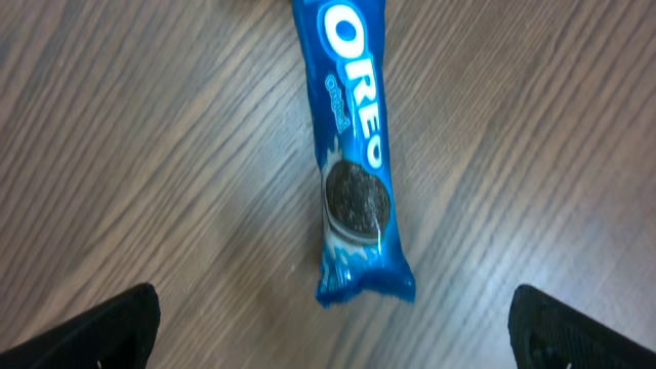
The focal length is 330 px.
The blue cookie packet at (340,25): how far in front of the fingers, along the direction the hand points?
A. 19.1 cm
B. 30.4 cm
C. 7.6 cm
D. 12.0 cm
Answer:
D
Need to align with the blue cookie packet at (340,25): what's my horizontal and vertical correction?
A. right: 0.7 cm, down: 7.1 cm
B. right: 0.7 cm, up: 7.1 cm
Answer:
B
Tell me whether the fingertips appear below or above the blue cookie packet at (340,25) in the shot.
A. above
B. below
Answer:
B
